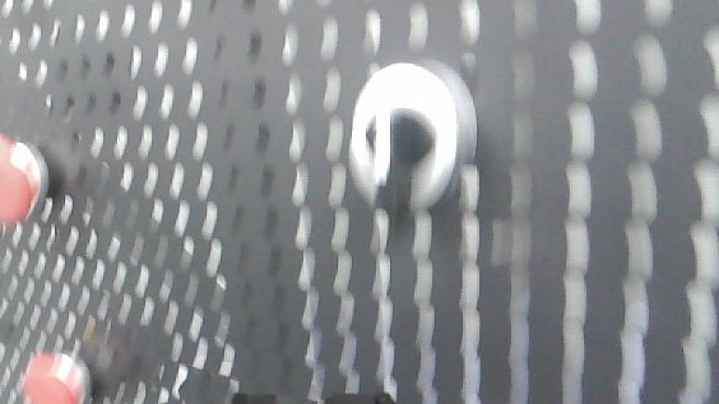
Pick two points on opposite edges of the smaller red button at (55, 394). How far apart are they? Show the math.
Real size ≈ 3.4 cm
Edges: (24, 394), (89, 394)
Size in the image = 89 − 24 = 65 px
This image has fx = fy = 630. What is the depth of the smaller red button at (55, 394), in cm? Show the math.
Distance = focal length × real size ÷ size in the image = 630 × 3.4 ÷ 65 = 33.0 cm
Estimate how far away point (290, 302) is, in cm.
25.3
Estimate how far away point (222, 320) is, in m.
0.277
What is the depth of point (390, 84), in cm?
20.1
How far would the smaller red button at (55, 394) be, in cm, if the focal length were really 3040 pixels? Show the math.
Distance = focal length × real size ÷ size in the image = 3040 × 3.4 ÷ 65 = 159.0 cm
